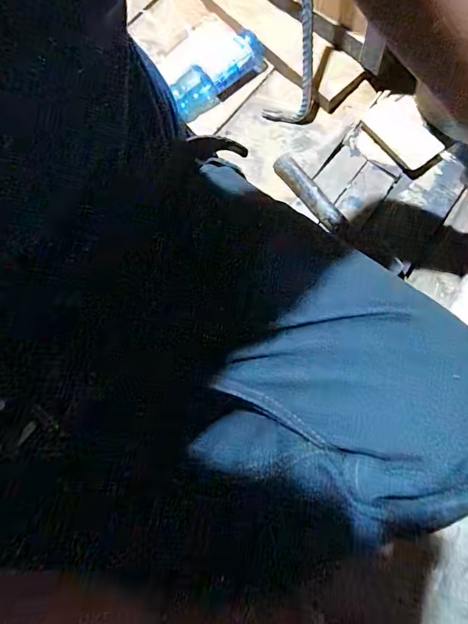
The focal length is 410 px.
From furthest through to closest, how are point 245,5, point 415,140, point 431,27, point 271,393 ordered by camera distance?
point 245,5, point 415,140, point 271,393, point 431,27

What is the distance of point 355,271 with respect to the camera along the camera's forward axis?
0.331 m

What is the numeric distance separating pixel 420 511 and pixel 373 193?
0.457 metres

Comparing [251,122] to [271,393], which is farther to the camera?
[251,122]

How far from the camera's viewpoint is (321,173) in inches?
23.94

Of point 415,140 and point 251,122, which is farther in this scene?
point 251,122

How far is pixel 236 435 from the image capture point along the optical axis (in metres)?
0.419

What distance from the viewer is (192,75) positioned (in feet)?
2.107

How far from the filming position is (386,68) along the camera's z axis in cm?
56.3

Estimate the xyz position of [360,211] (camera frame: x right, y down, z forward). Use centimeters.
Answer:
(20.0, -15.9, 59.5)

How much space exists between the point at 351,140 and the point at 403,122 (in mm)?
93

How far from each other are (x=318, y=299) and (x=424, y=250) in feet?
1.100

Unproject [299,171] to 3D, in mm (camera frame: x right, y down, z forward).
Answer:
(105, -221, 597)

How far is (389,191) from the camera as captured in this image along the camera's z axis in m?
0.592

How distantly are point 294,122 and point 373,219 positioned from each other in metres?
0.219

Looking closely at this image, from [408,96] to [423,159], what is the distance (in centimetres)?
12.4

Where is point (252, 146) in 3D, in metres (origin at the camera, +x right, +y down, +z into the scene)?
(0.034, -0.273, 0.636)

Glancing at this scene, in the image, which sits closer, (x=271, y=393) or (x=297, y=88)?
(x=271, y=393)

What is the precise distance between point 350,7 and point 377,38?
67mm

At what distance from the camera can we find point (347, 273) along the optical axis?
0.329 meters

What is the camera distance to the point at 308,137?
2.071 ft

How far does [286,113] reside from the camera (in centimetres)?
64.3

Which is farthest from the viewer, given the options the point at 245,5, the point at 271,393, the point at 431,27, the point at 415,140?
the point at 245,5
